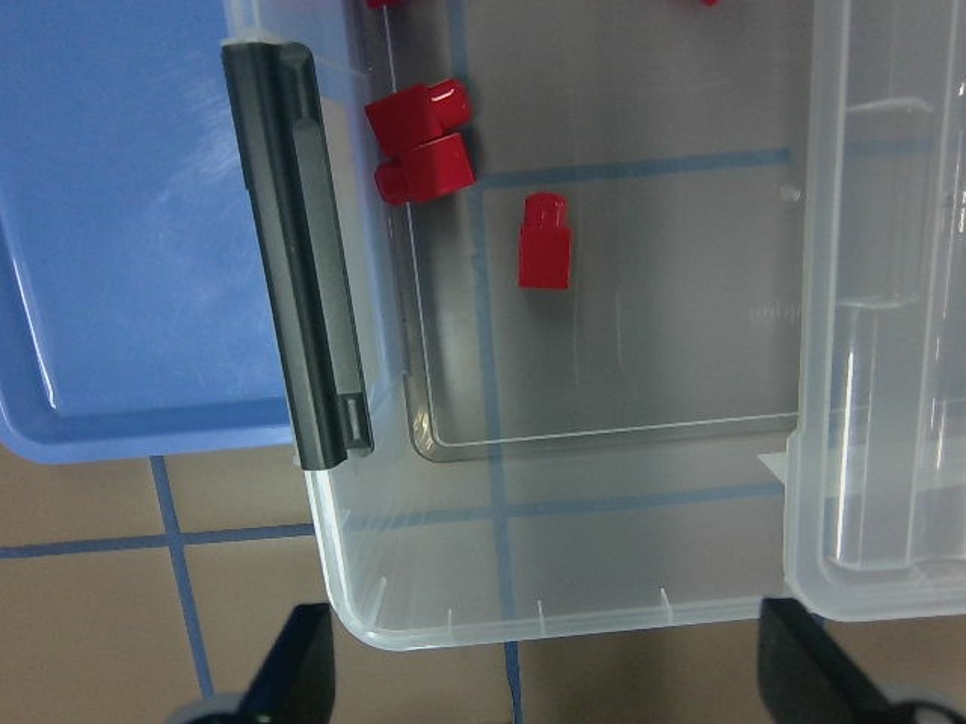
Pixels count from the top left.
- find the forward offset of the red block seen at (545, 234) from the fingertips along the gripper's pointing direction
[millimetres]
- about 272 millimetres
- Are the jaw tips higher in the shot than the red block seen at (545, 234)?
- no
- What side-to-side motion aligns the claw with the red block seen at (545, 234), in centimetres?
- 2.0 centimetres right
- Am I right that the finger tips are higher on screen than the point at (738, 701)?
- yes
